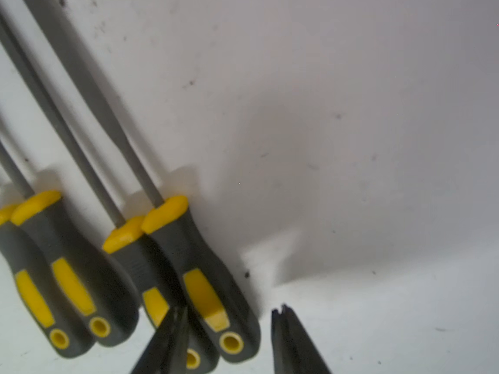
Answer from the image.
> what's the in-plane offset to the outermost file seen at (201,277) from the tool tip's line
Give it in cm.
0.7 cm to the left, 1.2 cm up
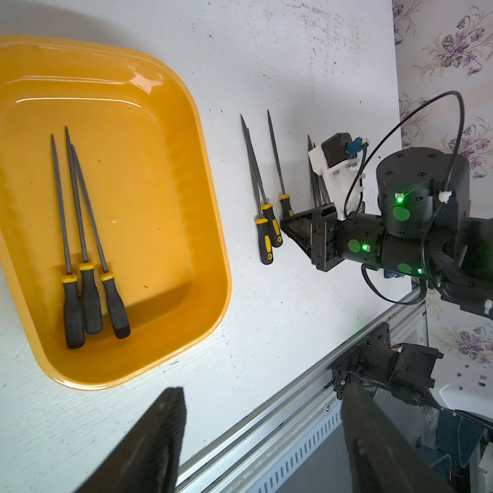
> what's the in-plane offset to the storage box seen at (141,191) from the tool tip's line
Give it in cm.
13.1 cm to the left, 0.1 cm up
